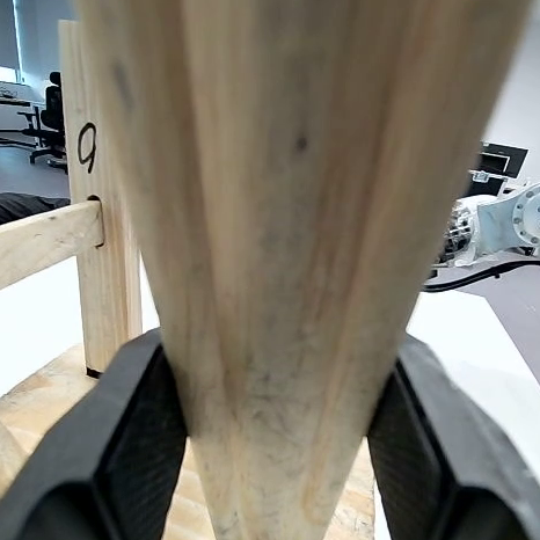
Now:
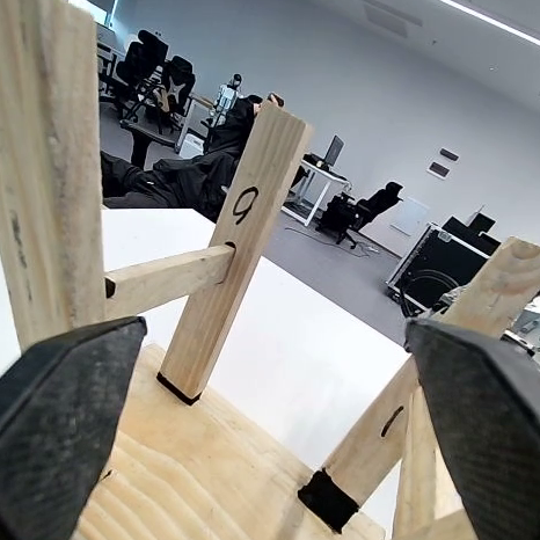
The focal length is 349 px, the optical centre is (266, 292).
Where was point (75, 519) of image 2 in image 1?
on the gripper
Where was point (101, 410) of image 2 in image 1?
on the gripper
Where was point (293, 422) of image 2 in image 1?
hidden
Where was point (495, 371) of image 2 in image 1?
on the gripper
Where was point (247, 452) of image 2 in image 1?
hidden
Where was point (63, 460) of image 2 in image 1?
on the gripper
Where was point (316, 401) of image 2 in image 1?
hidden
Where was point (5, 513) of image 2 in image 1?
on the gripper
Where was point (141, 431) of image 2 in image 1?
hidden
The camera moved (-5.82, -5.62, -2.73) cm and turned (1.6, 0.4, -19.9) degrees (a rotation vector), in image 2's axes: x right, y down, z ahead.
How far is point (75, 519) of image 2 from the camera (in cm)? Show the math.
Match in image 1: it moves with the camera, so can't triangulate
Estimated depth ≈ 6.6 cm
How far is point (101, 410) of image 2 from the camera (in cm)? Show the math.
Match in image 1: it moves with the camera, so can't triangulate
Estimated depth ≈ 7.5 cm
